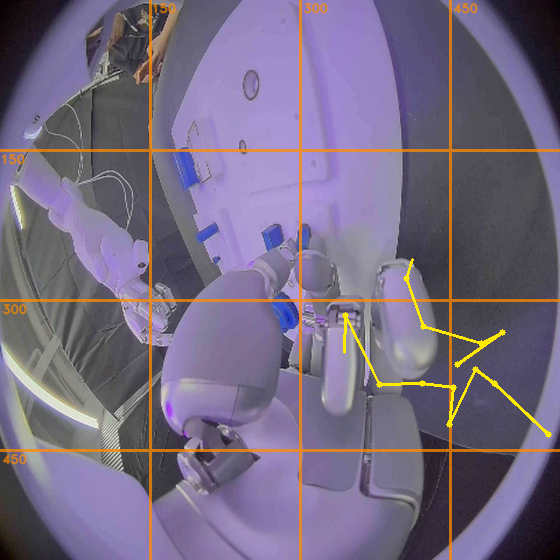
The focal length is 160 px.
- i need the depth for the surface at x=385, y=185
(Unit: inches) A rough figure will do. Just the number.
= 3
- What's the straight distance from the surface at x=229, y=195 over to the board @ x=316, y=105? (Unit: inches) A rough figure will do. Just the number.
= 6
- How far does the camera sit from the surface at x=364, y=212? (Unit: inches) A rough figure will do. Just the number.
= 4
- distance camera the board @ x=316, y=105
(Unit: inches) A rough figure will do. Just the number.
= 3
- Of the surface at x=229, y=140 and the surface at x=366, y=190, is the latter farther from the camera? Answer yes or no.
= No.
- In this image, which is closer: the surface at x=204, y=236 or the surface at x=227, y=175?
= surface at x=227, y=175
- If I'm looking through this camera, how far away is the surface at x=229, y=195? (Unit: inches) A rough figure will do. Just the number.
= 8
